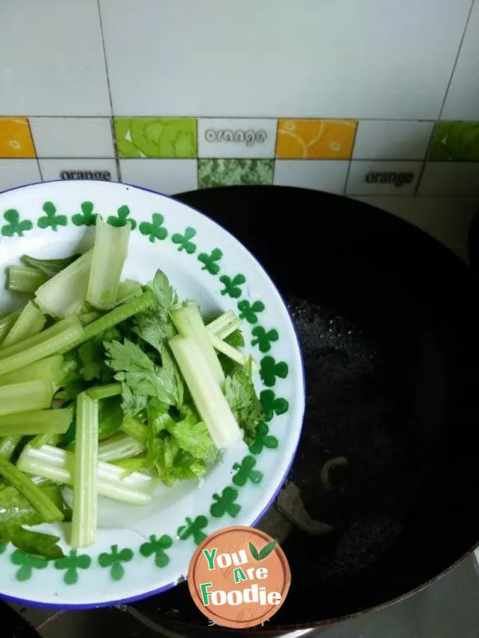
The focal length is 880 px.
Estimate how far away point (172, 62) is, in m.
0.500
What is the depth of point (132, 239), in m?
0.461
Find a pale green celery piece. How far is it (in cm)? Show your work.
Position in the image: (86, 474)
Edges: (83, 545), (86, 394)
Span in pixels = √((86 - 83)² + (545 - 394)²) = 151 px
Physical span ≈ 7.2 cm
Distance from the camera = focal length · physical span / span in pixels = 880 · 7.2 / 151 = 42.0 cm
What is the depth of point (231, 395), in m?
0.434
